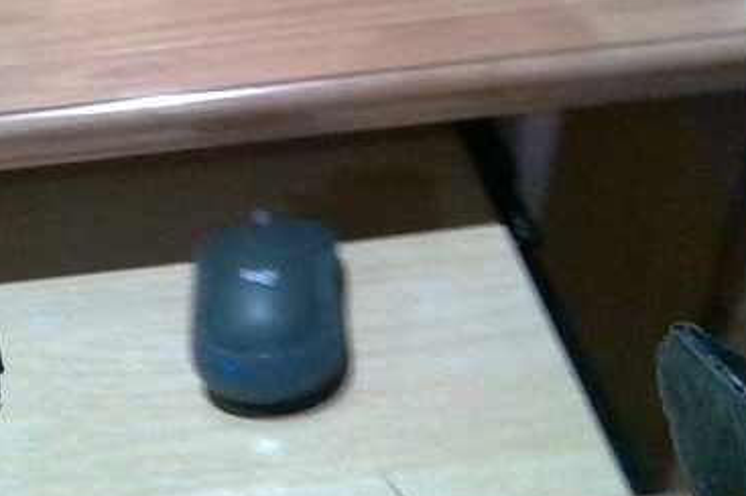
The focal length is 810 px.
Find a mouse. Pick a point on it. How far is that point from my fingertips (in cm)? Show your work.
Where the fingertips would meet: pixel (320, 354), depth ≈ 10.0 cm
Mouse: pixel (267, 314), depth ≈ 27.3 cm
Ahead = object depth - fingertip depth = 27.3 - 10.0 = 17.3 cm
Right of the fingertips ≈ -0.4 cm
Down from the fingertips ≈ 2.5 cm
Total distance = √(ahead² + right² + down²) = √(17.3² + (-0.4)² + 2.5²) = 17.5 cm
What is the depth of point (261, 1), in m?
0.374
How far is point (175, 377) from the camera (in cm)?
29.4
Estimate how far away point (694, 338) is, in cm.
9.6
